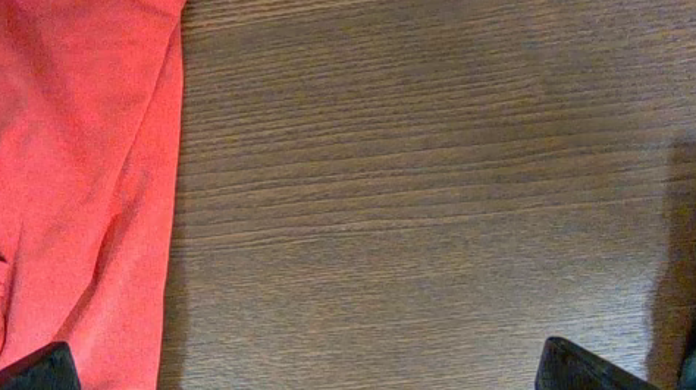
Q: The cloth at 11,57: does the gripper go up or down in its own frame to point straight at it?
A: up
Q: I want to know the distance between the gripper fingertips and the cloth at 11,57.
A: approximately 0.199 m
